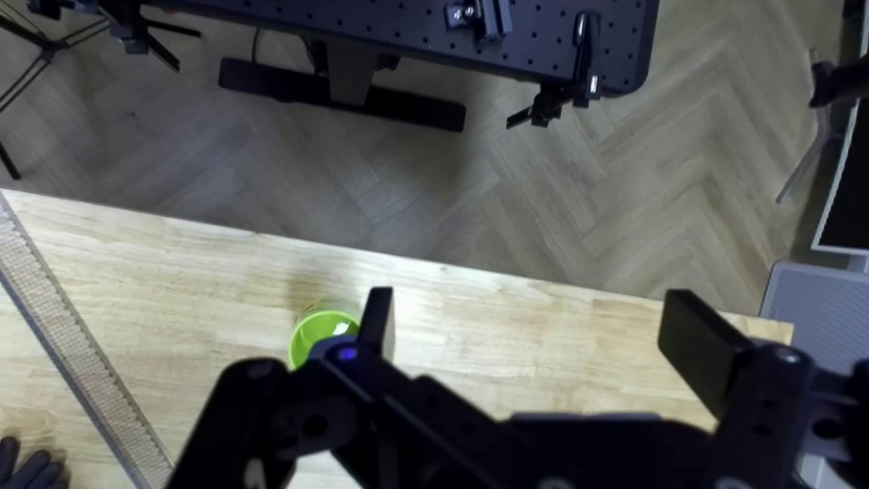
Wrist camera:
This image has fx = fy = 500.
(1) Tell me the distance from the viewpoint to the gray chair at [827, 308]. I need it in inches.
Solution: ~57.6 inches
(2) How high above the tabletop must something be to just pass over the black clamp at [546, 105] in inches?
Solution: ~3.3 inches
